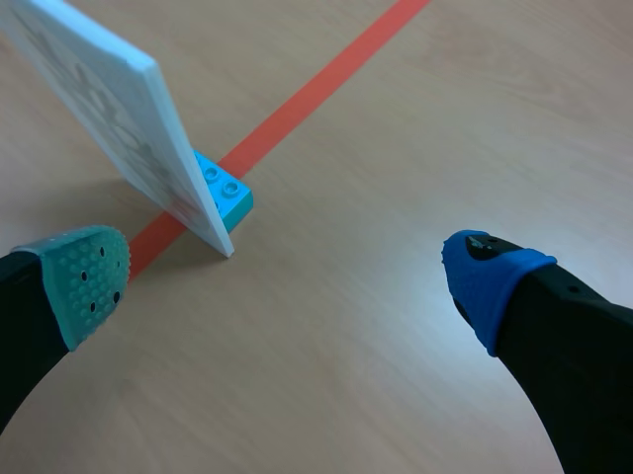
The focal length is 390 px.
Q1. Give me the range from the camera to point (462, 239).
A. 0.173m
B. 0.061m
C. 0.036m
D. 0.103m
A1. D.

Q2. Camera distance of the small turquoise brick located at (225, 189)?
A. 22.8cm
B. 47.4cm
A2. A.

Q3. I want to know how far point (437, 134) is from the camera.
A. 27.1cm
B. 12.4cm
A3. A.

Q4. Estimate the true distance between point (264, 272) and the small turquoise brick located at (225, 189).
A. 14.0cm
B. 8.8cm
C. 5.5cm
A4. C.

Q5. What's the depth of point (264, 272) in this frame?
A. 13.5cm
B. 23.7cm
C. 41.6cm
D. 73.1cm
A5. B.

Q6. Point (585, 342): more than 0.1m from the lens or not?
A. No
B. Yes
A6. A.

